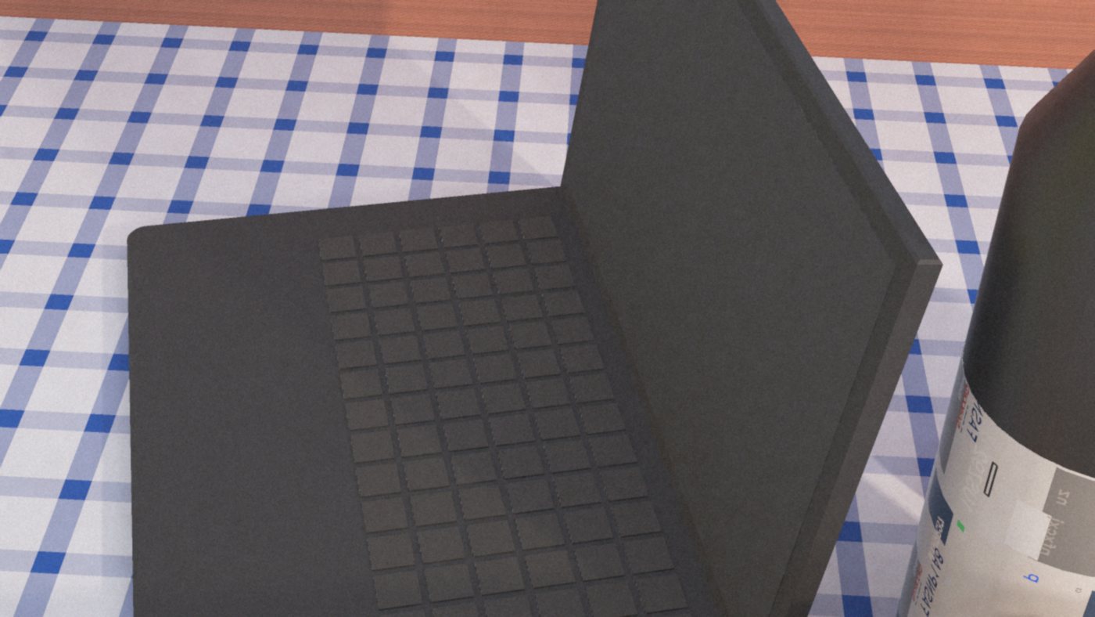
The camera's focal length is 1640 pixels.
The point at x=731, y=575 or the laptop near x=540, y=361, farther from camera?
laptop near x=540, y=361
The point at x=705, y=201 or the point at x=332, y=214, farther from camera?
point at x=332, y=214
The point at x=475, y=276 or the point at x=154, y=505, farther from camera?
point at x=475, y=276
